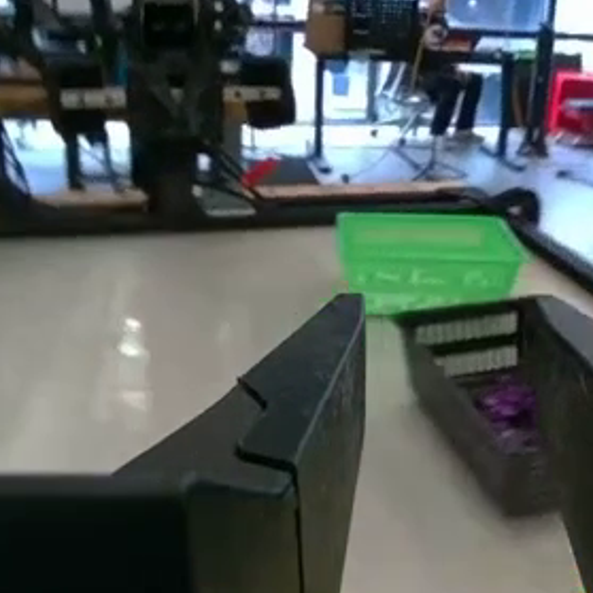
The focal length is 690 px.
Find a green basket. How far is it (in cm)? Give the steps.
Location: (426, 262)
Opposite edges: (343, 263), (519, 263)
Apparent size = 519 - 343 = 176 px
Physical size ≈ 13.8 cm
Depth = focal length * physical size / apparent size = 690 * 13.8 / 176 = 54.1 cm
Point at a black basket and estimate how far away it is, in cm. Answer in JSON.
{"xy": [464, 339], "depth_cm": 46.1}
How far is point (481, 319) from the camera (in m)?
0.464
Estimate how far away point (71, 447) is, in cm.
37.0
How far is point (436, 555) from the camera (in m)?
0.318
